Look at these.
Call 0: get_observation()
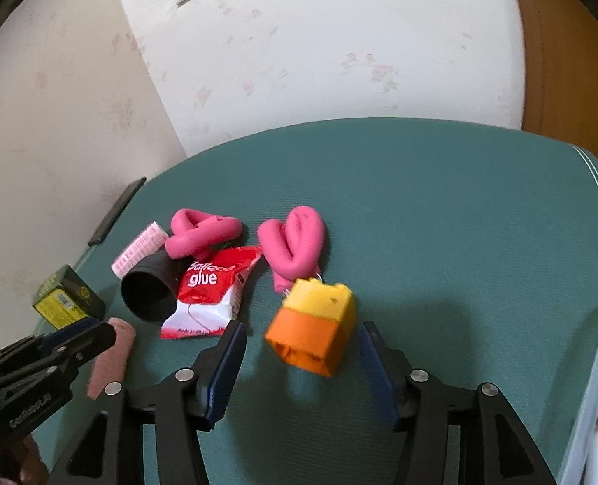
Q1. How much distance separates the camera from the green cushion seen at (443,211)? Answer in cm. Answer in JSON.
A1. {"result_cm": 15.6}

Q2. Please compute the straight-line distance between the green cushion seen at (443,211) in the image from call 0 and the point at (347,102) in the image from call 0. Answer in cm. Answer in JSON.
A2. {"result_cm": 38.4}

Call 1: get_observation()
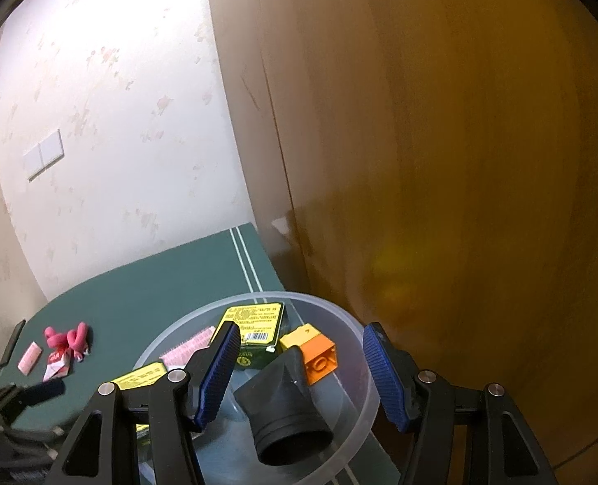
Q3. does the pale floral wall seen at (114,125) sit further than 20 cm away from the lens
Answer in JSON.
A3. {"result": true}

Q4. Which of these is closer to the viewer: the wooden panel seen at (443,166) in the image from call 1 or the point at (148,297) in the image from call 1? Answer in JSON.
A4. {"result": "wooden panel seen at (443,166) in the image from call 1"}

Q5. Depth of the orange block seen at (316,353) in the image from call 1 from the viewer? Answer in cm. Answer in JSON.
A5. {"result_cm": 18.2}

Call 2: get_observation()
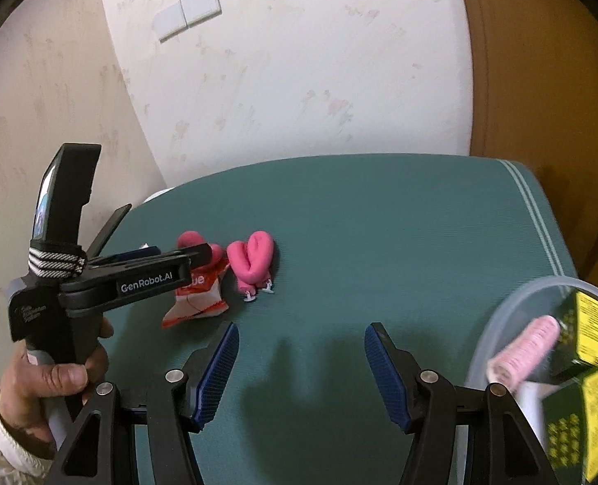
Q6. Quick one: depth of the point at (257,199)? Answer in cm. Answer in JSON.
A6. {"result_cm": 30.1}

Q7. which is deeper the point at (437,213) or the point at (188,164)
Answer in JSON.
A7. {"result": "point at (188,164)"}

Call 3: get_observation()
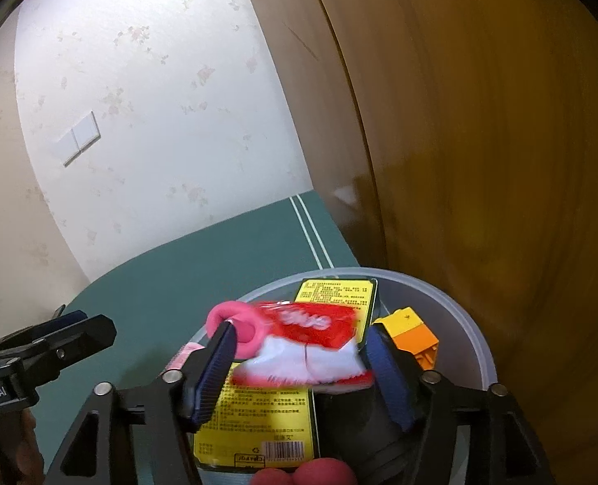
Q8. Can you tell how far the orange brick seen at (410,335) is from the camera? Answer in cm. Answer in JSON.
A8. {"result_cm": 13.6}

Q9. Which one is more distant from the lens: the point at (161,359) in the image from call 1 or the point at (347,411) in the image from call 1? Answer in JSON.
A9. {"result": "point at (161,359) in the image from call 1"}

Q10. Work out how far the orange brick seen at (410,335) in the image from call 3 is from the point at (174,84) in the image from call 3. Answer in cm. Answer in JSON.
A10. {"result_cm": 68.4}

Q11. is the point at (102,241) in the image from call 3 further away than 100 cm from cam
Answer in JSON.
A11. {"result": false}

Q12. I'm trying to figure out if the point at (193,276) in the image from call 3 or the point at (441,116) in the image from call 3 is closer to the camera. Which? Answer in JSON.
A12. {"result": "point at (441,116) in the image from call 3"}

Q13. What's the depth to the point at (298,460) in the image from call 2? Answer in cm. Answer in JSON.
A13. {"result_cm": 11.4}

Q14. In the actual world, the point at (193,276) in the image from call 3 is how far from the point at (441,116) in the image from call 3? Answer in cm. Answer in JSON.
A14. {"result_cm": 33.0}

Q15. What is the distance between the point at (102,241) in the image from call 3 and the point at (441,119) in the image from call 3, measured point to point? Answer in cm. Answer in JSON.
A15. {"result_cm": 85.4}

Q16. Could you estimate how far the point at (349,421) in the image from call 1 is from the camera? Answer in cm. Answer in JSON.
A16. {"result_cm": 15.1}

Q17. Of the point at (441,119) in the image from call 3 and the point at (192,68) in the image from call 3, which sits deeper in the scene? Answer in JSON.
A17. {"result": "point at (192,68) in the image from call 3"}

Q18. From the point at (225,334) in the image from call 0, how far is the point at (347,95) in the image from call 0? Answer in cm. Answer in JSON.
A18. {"result_cm": 48.5}

